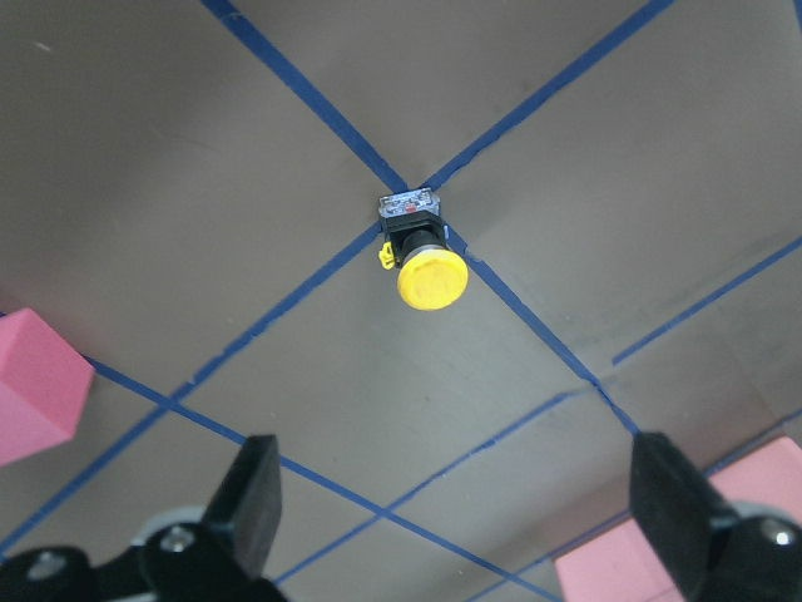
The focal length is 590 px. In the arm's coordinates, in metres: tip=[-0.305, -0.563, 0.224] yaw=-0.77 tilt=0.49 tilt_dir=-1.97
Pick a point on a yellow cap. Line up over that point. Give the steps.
Yellow cap: pixel (432, 279)
Spot straight below the gripper: (362, 138)
Gap right in the image ≈ 0.025 m
Gap up in the image ≈ -0.048 m
Image right, in the arm's axes = (cos(yaw), sin(yaw)) = (cos(-0.77), sin(-0.77)) = (0.718, -0.696)
Image up, in the arm's axes = (-sin(yaw), cos(yaw)) = (0.696, 0.718)
Move = gap right × image right + gap up × image up = 0.025 × (0.718, -0.696) + (-0.048) × (0.696, 0.718) = (-0.015, -0.052) m
New position = tip + move = (-0.305, -0.563) + (-0.015, -0.052) = (-0.320, -0.615) m
Length of the move = √((-0.015)² + (-0.052)²) = 0.054 m
Already lined up (within 0.02 m)? 0.054 ≥ 0.02, so no
